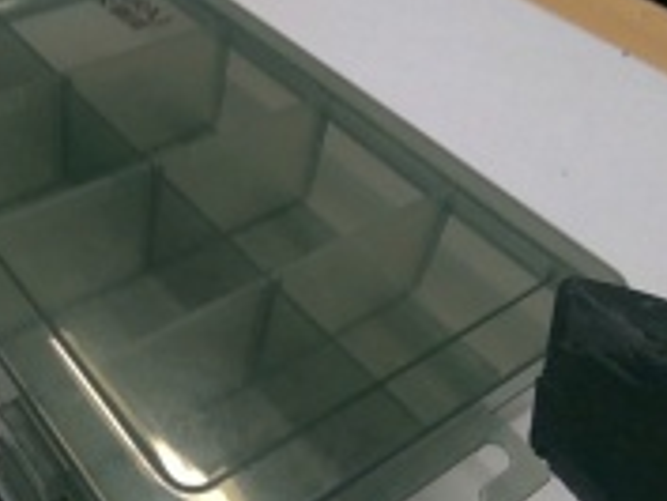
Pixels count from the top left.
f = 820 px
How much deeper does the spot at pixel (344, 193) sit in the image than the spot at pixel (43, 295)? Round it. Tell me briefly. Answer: Close to 0.09 m.
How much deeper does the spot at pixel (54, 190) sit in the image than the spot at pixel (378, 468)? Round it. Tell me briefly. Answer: Close to 0.10 m.
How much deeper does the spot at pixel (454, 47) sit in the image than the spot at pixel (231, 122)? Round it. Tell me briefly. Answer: Close to 0.08 m.
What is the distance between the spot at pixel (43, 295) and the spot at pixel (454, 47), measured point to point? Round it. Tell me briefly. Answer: I get 0.25 m.
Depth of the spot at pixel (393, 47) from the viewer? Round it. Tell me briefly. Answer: Depth: 0.36 m.
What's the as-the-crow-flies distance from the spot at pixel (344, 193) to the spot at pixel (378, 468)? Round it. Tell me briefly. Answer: Around 0.12 m.
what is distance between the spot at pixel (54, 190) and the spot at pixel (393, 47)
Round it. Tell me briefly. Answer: I'd say 0.17 m.
